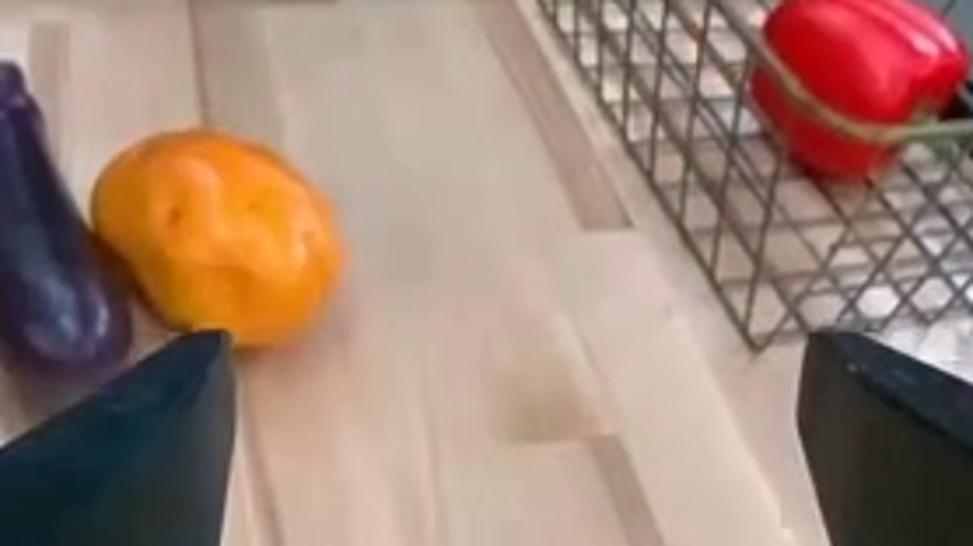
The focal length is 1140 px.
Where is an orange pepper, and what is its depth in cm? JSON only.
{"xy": [215, 222], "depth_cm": 35.8}
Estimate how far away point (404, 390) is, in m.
0.384
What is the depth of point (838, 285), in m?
0.452
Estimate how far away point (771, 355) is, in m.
0.420
